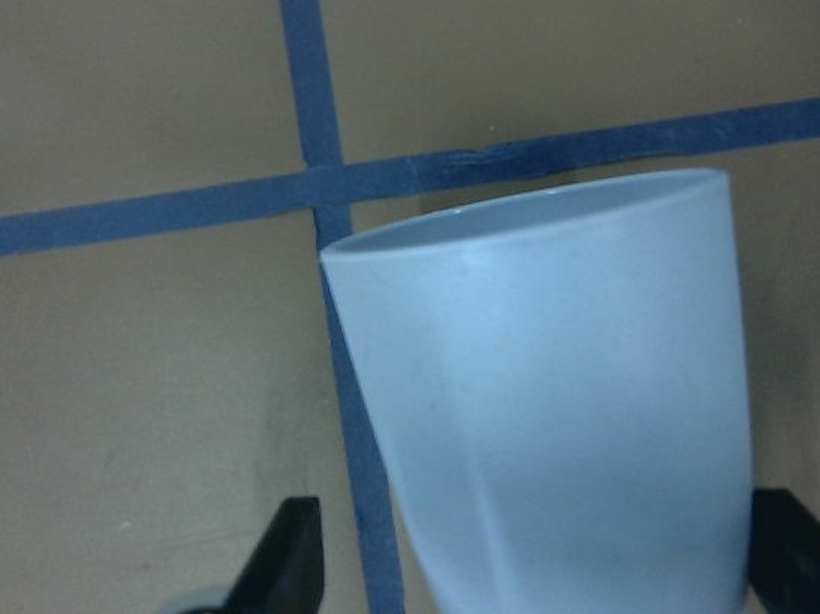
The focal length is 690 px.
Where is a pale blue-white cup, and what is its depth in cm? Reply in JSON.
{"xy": [544, 339], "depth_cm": 12.4}
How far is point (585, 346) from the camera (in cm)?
12.5
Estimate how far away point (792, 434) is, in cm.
18.1
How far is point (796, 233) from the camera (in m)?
0.18
